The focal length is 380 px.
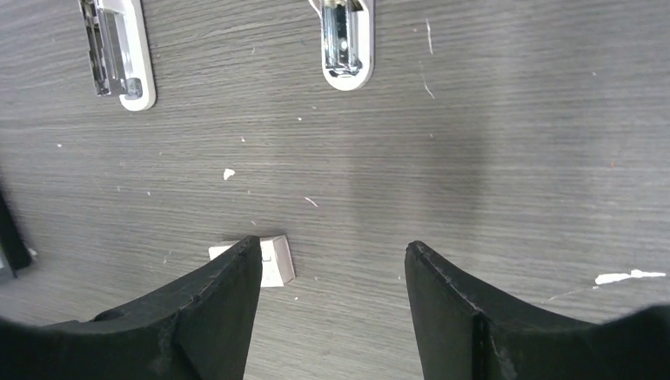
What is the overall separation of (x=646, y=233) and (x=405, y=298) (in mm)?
122

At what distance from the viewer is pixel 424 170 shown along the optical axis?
7.95 inches

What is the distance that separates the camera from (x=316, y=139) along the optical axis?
0.225 meters

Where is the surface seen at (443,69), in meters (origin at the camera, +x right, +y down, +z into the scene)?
(0.054, -0.060, 0.188)

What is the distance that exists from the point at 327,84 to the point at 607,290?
0.177 m

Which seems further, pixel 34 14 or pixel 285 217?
pixel 34 14

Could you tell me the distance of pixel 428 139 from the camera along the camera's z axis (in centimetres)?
19.8

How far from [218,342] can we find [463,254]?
146mm

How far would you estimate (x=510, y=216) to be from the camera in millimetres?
188

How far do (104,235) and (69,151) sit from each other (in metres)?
0.078

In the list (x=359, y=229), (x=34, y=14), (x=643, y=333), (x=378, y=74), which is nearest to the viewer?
(x=643, y=333)

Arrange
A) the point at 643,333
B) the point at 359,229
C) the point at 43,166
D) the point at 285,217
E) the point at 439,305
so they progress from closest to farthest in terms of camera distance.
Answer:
1. the point at 643,333
2. the point at 439,305
3. the point at 359,229
4. the point at 285,217
5. the point at 43,166

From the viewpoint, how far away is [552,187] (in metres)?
0.178

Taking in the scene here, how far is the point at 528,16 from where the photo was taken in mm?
169

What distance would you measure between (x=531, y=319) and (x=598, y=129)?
0.450 feet

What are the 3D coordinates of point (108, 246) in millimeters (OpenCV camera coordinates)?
(-199, 49, 330)

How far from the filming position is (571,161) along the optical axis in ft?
0.566

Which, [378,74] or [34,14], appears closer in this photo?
[378,74]

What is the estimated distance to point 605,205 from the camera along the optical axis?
17.0 cm

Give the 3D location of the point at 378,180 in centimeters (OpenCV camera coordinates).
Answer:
(2.5, -0.5, 21.4)

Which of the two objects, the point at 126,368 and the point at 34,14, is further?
the point at 34,14

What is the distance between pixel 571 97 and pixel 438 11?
7.4 cm

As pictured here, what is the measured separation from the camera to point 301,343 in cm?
26.1
